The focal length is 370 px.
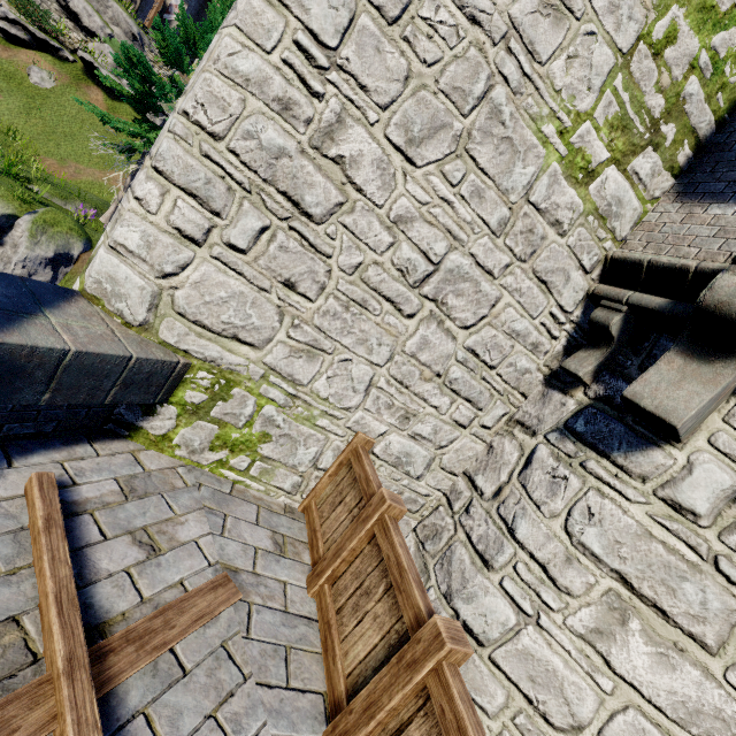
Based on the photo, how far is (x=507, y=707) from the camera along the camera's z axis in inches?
142

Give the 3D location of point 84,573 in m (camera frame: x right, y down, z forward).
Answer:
(-1.85, 1.34, 2.40)

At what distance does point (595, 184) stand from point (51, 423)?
5.52m

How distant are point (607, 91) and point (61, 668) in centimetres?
581

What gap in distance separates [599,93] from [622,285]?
1849 mm

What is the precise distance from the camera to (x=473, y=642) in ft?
12.5

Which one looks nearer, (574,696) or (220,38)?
(220,38)

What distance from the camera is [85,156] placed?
62.1 feet

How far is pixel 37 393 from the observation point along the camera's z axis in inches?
99.7

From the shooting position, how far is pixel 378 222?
339 centimetres

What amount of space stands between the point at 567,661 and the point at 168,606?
11.7 ft

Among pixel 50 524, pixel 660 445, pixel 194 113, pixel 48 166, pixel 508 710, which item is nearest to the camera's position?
pixel 50 524

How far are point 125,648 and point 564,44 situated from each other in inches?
218

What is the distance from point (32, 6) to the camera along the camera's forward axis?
1880 cm

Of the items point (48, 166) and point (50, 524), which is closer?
point (50, 524)

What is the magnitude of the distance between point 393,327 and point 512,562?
2739 mm

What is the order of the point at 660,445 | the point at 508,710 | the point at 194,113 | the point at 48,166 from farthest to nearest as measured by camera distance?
1. the point at 48,166
2. the point at 508,710
3. the point at 660,445
4. the point at 194,113

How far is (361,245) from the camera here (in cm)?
343

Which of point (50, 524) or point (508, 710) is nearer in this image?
point (50, 524)

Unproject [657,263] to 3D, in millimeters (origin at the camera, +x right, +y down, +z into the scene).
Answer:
(2811, -1011, 3576)

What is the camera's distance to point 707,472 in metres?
3.19

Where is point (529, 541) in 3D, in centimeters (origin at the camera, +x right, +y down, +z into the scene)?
(166, 178, 379)

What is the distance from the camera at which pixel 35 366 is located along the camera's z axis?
2400 mm
